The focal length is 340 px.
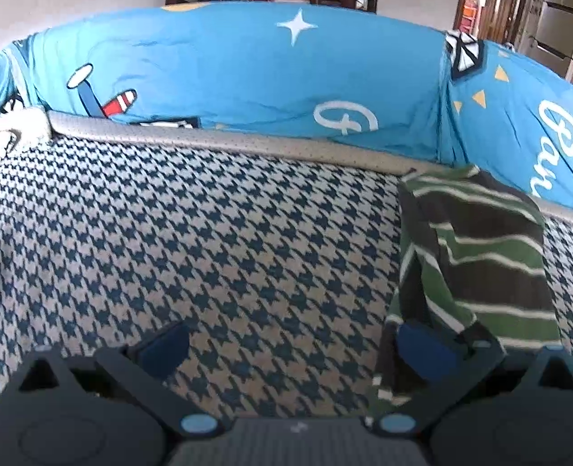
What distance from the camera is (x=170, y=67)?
403 millimetres

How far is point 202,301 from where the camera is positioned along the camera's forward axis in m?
0.243

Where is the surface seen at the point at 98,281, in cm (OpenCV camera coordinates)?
(-15.6, 3.9, 24.5)

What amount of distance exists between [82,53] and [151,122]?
0.624ft

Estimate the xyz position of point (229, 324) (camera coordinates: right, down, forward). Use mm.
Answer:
(-41, 64, 231)

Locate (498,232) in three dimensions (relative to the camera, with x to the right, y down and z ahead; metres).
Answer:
(0.197, -0.002, 0.269)

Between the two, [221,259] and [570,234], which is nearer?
[221,259]

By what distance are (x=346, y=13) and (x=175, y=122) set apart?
266 millimetres

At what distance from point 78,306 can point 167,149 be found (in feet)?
0.757

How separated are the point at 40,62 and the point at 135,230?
438mm

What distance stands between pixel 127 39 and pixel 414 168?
437 millimetres

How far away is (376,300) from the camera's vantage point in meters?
0.249

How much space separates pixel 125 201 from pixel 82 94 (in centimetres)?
28.0

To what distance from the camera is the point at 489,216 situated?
10.88 inches

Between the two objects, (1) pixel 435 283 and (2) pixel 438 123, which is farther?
(2) pixel 438 123

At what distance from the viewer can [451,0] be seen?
2.791 m

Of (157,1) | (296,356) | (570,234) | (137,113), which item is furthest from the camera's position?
(157,1)

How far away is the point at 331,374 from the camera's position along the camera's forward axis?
0.676 ft

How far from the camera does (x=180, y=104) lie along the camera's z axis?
42.2 centimetres

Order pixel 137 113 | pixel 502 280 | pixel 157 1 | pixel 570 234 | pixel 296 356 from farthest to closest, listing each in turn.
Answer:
pixel 157 1
pixel 137 113
pixel 570 234
pixel 502 280
pixel 296 356

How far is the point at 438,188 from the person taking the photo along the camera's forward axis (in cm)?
29.1

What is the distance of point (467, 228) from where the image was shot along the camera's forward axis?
273mm
